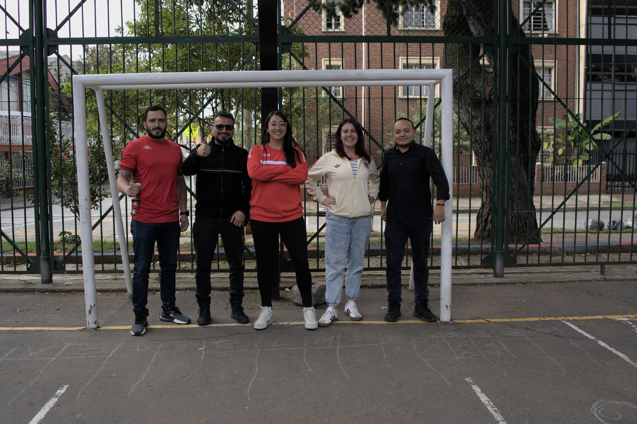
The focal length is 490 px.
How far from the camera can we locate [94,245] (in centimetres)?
886

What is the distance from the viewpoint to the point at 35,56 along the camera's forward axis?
5921 millimetres

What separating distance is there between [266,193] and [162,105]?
482cm

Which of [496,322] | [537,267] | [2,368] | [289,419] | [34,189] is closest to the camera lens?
[289,419]

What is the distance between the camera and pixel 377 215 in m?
15.1

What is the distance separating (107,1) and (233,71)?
3.05 metres

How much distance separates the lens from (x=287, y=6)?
6.20 m

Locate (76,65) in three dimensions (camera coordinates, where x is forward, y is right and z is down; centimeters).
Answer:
(2733, -1361, -824)

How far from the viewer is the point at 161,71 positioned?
8.71m

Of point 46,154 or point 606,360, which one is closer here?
point 606,360

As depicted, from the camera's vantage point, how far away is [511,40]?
20.5ft

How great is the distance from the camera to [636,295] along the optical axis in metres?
5.72

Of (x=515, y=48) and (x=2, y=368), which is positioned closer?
(x=2, y=368)

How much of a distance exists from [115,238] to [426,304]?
437cm

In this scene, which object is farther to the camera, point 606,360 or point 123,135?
point 123,135

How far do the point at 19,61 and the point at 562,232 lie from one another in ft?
33.2

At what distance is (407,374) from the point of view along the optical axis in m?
3.57

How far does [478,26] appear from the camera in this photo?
798 centimetres

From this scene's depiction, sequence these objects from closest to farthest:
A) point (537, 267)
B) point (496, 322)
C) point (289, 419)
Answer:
point (289, 419) < point (496, 322) < point (537, 267)

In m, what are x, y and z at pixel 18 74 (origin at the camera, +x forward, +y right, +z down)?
(7.04, -4.36, -2.00)

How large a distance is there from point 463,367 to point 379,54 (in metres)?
15.4

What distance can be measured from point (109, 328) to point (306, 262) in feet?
6.38

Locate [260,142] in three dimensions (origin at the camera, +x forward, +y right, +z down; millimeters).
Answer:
(5919, -703, -844)
